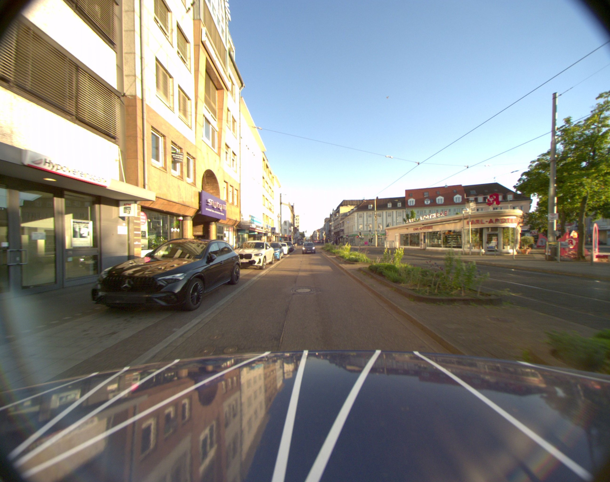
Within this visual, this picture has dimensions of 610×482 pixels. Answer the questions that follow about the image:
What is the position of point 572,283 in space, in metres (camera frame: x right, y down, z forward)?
(9.72, 1.47, 7.83)

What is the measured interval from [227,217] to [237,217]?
8.51ft

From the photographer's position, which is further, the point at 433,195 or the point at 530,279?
the point at 433,195

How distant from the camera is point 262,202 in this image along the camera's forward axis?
34955 millimetres

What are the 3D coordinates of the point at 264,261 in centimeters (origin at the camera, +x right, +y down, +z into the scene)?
(-236, 101, 1206)

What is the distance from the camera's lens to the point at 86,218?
7846mm

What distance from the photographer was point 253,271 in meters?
11.9

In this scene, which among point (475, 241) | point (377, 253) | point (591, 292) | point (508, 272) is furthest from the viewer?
point (377, 253)

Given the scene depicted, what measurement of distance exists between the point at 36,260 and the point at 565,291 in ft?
55.5

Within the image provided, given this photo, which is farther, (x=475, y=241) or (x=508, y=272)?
(x=475, y=241)

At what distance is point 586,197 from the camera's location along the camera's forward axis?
45.6 ft

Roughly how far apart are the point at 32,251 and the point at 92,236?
168 cm

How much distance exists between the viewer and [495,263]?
14249mm

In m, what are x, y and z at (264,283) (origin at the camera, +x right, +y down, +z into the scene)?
(-1.68, 1.61, 8.73)

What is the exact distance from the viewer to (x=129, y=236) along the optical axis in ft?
28.5

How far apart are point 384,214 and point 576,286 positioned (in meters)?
61.9

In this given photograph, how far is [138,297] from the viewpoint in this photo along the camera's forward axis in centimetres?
410

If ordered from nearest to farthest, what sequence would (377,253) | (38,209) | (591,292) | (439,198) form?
(591,292), (38,209), (377,253), (439,198)

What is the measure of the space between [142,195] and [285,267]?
821cm

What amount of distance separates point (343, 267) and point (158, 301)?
993 centimetres

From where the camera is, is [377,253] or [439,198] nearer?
[377,253]

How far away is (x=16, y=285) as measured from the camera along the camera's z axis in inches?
212

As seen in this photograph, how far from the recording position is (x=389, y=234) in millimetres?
41500
